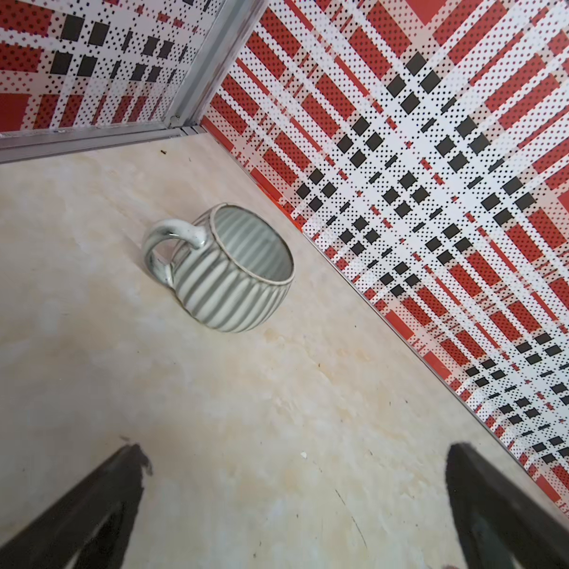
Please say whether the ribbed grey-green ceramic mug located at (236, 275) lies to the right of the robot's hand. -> no
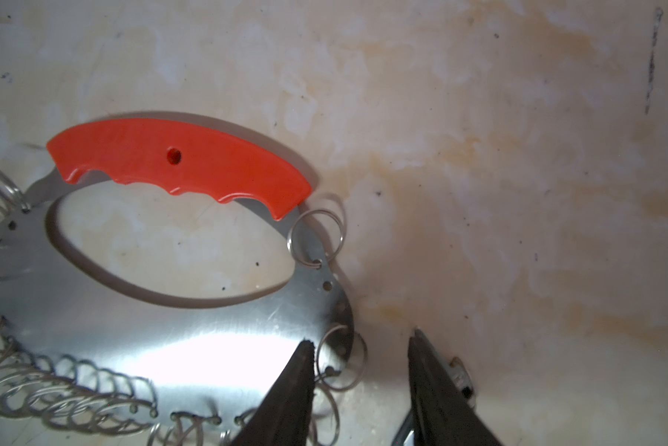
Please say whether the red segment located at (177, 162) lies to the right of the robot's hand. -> no
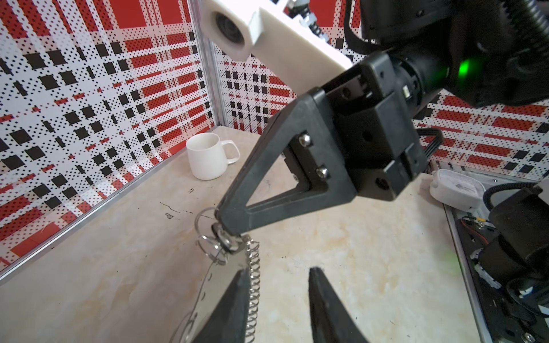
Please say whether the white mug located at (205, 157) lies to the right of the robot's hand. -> no
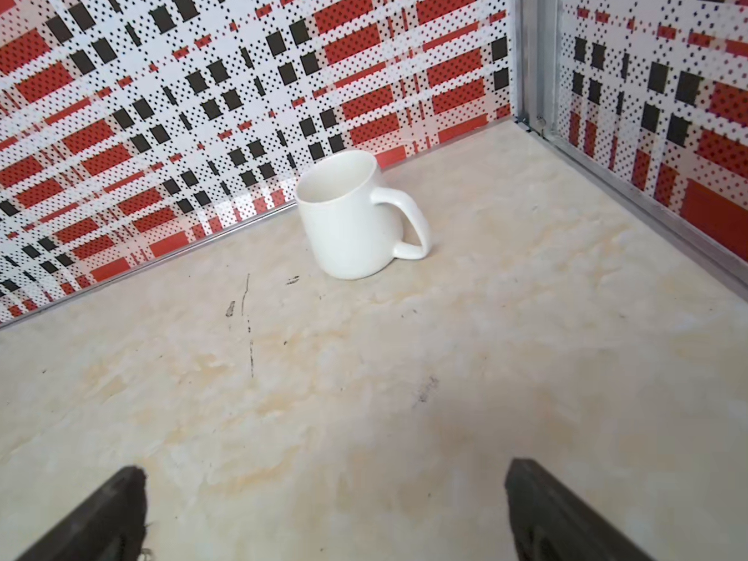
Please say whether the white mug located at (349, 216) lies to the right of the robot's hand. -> yes
